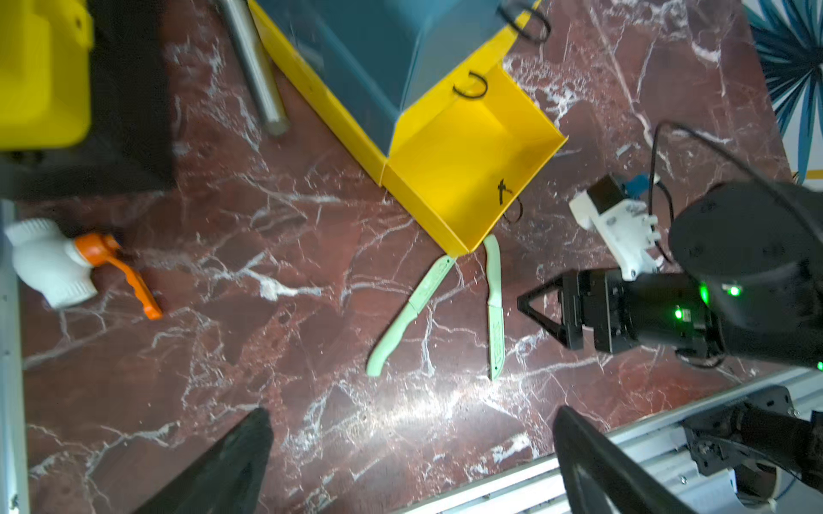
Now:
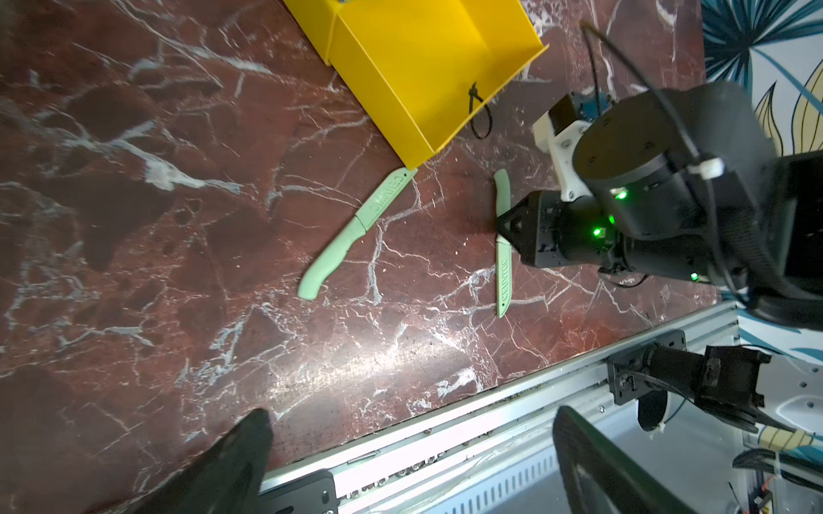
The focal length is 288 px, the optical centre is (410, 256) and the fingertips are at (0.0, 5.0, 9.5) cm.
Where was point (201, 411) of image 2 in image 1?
[298, 471]
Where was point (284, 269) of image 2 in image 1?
[355, 351]
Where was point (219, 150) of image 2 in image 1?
[306, 265]
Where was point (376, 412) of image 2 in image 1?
[436, 476]
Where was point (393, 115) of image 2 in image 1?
[432, 224]
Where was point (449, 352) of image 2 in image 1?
[501, 418]
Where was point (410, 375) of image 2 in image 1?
[465, 441]
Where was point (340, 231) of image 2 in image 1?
[397, 316]
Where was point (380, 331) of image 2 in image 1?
[436, 401]
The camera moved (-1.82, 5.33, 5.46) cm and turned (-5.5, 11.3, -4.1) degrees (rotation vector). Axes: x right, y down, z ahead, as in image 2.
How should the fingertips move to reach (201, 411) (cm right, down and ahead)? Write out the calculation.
Same point in image 1: (298, 471)
Lens distortion: small, but non-square pixels can throw off triangulation
Depth by eye ≈ 23.9 cm
Right of the camera ≈ -17.4 cm
Down from the camera ≈ 12.1 cm
From the fingertips = (right, down, depth) − fingertips = (-17.4, 12.1, 23.9) − (0.0, 5.0, 9.5) = (-17.4, 7.1, 14.4) cm
Would the fingertips close on that exact spot? no
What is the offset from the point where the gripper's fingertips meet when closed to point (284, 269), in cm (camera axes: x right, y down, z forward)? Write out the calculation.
Same point in image 1: (355, 351)
Lens distortion: small, but non-square pixels can throw off triangulation
Depth by eye ≈ 26.6 cm
Right of the camera = (x − centre x) × depth / focal length = (284 − 410) × 26.6 / 288 = -11.6 cm
Down from the camera = (y − centre y) × depth / focal length = (269 − 256) × 26.6 / 288 = 1.2 cm
From the fingertips = (right, down, depth) − fingertips = (-11.6, 1.2, 26.6) − (0.0, 5.0, 9.5) = (-11.6, -3.8, 17.1) cm
Would the fingertips close on that exact spot? no
